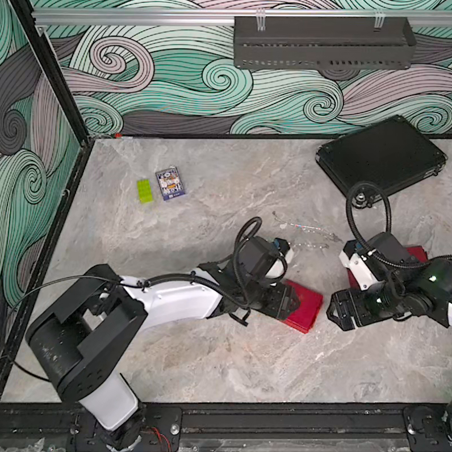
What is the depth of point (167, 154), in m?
1.20
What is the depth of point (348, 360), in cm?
83.4
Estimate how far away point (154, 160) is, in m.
1.18
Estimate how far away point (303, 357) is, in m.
0.84
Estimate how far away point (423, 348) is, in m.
0.84
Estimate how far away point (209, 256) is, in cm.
98.3
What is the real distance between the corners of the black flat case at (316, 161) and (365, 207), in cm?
18.7
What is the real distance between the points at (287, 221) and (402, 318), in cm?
41.6
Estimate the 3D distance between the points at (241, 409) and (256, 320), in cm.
17.0
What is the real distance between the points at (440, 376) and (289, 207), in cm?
49.3
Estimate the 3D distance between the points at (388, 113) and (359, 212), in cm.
34.5
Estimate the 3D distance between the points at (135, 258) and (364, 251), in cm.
57.5
